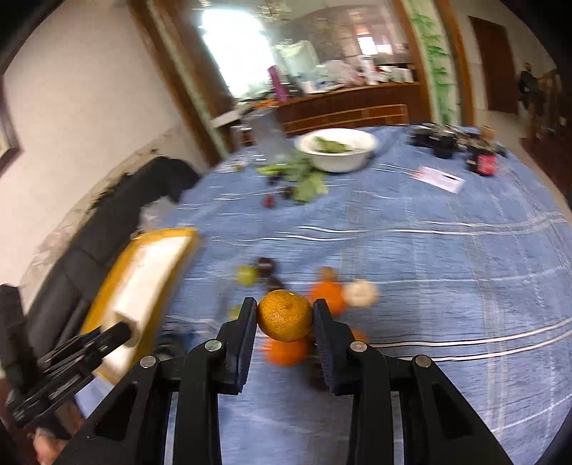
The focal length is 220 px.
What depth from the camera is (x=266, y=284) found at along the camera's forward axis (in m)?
0.242

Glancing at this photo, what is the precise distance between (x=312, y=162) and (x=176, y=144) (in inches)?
60.02

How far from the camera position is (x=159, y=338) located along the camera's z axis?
10.07 inches

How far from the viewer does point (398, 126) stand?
473 millimetres

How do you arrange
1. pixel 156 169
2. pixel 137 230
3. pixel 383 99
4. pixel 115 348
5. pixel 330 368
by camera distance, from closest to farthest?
pixel 330 368
pixel 115 348
pixel 383 99
pixel 137 230
pixel 156 169

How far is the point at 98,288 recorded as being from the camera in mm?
775

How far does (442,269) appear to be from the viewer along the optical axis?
0.617 feet

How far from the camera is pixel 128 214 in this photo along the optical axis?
989mm

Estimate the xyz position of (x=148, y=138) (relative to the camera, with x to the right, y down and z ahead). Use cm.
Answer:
(-97.6, -79.0, 124.0)

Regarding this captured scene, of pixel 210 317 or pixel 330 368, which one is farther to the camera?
pixel 210 317

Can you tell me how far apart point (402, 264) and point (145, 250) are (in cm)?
49.1

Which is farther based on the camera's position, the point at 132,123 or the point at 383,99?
the point at 132,123

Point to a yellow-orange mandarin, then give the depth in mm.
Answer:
(284, 315), 108 mm

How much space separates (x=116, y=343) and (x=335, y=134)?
501 mm

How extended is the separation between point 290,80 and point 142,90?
1.134 metres

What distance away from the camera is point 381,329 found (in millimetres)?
176

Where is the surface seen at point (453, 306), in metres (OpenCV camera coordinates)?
(0.163, 0.057, 0.156)

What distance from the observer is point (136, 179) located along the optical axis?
1.064 metres
